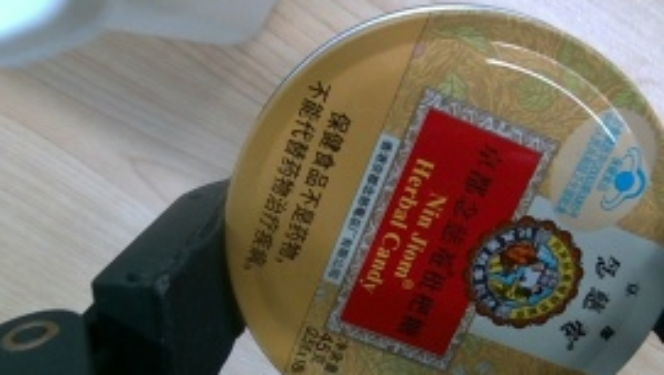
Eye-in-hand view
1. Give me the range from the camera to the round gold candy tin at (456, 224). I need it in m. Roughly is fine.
0.08 metres.
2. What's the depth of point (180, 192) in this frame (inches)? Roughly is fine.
8 inches.
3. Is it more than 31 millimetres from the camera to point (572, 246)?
Yep.
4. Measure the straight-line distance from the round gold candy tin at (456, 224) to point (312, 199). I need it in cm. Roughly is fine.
2 centimetres.
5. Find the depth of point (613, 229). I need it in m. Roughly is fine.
0.08 metres.
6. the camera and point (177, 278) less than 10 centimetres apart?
Yep.
